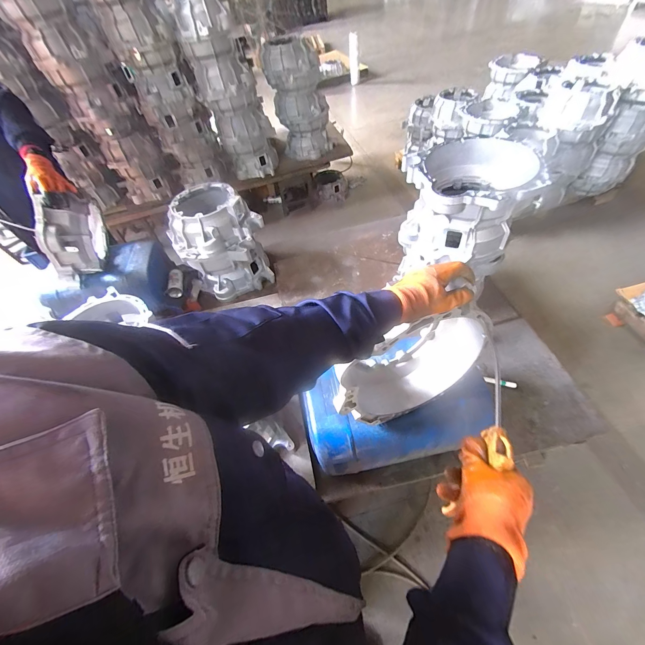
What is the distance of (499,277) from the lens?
6.118ft

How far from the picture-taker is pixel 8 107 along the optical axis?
1.051 meters

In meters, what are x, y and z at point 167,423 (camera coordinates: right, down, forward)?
(-0.101, 0.066, 0.202)

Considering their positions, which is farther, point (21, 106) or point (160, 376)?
point (21, 106)

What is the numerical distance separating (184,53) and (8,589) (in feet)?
7.712

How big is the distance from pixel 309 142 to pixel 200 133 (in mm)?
719

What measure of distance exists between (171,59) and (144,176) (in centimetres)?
68.6

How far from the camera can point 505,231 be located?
3.091ft

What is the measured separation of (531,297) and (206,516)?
2.044 meters

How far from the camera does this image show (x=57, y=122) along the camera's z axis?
1.731 metres

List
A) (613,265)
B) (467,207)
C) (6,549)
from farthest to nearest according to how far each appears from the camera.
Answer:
(613,265) → (467,207) → (6,549)

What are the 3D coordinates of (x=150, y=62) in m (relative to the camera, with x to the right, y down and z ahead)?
(-0.904, -1.370, 1.627)

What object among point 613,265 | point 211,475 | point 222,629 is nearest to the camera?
point 222,629

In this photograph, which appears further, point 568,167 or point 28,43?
point 568,167

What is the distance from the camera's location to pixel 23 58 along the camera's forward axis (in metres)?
1.562

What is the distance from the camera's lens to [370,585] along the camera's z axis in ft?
3.611

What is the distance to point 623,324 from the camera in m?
1.619

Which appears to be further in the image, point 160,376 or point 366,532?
point 366,532

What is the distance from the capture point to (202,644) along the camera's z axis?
150mm

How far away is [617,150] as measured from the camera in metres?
1.883

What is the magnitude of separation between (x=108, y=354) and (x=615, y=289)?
2281 millimetres

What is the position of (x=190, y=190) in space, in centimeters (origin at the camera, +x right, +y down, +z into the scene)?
(-53.3, -53.2, 124.7)

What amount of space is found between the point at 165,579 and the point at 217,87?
227.5cm
